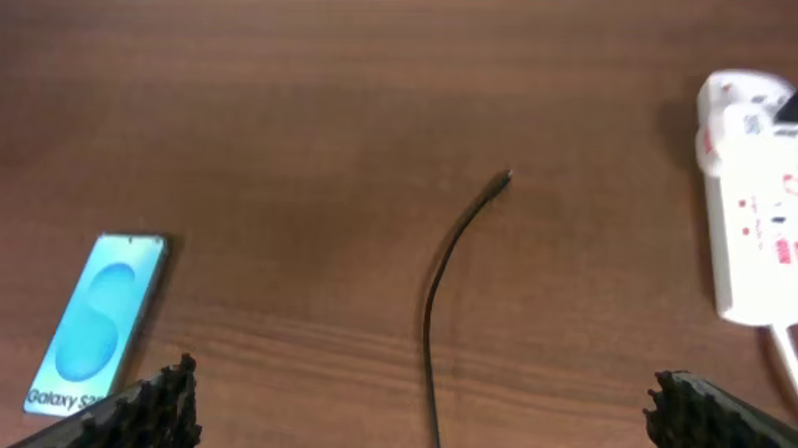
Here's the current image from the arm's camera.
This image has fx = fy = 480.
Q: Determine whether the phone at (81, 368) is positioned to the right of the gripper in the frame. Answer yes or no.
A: no
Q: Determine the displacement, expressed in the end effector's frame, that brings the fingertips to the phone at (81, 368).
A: left: 0.264 m; down: 0.180 m; forward: 0.206 m
